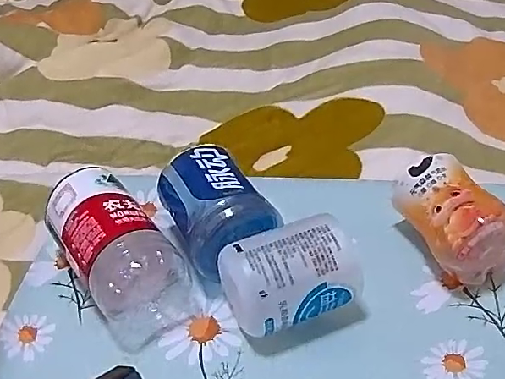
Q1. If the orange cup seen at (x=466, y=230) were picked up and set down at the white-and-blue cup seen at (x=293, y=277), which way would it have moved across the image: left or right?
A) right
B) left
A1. B

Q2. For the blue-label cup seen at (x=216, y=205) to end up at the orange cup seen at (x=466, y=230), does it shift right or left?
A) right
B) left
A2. A

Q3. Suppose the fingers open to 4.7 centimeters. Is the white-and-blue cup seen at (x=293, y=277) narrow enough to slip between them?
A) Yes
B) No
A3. B

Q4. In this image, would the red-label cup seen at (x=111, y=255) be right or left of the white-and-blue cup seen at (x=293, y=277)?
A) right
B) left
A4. B

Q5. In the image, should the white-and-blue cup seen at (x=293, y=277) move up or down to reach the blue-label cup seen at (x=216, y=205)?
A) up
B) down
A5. A

